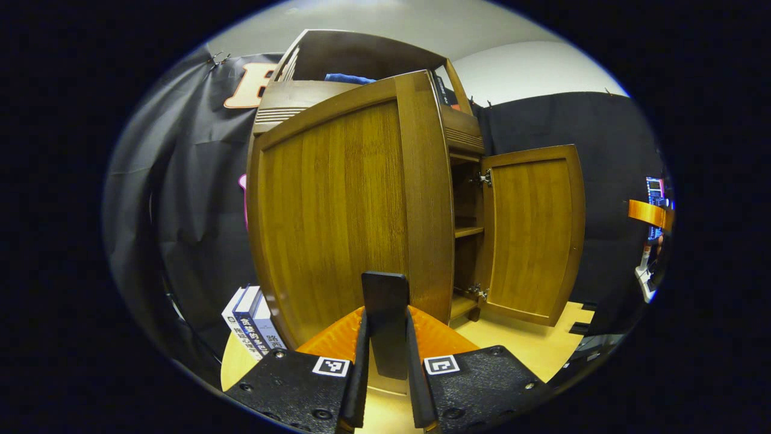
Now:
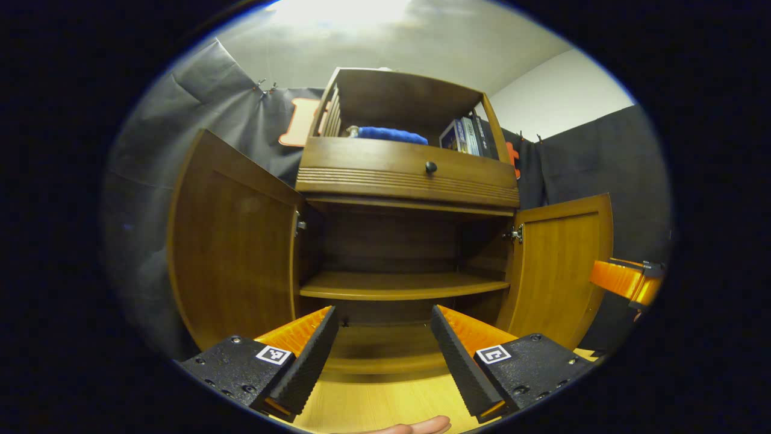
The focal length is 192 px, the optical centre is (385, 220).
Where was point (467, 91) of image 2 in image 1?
[431, 55]
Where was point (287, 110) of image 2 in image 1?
[236, 75]
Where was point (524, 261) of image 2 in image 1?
[496, 205]
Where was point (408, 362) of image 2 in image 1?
hidden
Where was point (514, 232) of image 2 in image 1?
[482, 177]
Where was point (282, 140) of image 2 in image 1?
[227, 103]
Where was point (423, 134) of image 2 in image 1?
hidden
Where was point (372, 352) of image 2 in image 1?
hidden
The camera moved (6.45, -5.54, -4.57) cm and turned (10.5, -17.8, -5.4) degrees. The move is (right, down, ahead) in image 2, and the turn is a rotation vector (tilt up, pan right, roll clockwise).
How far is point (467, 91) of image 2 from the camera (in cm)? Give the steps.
Same point in image 1: (431, 55)
Lens distortion: too large to triangulate
Estimated depth ≈ 52.7 cm
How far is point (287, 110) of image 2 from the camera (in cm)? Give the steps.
Same point in image 1: (236, 75)
Lens distortion: too large to triangulate
Estimated depth ≈ 71.4 cm
